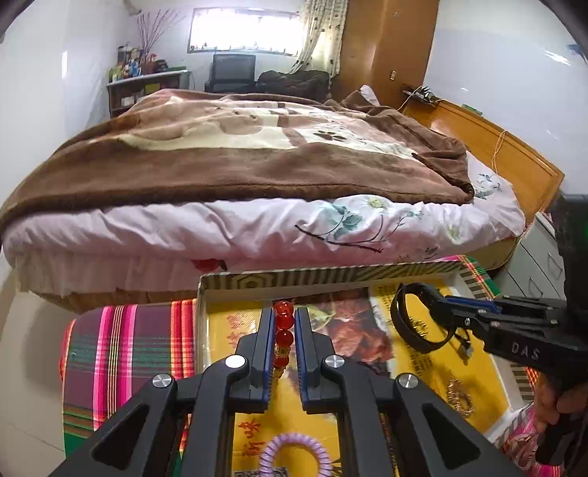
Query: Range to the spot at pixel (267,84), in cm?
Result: Roughly 185.4 centimetres.
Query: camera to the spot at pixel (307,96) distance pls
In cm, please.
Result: Roughly 190.7 centimetres.
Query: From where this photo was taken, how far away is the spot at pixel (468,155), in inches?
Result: Roughly 40.0 inches.
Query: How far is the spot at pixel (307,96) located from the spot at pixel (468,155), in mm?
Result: Roughly 1474 millimetres.
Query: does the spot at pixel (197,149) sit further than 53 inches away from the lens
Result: No.
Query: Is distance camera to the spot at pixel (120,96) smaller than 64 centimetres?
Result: No.
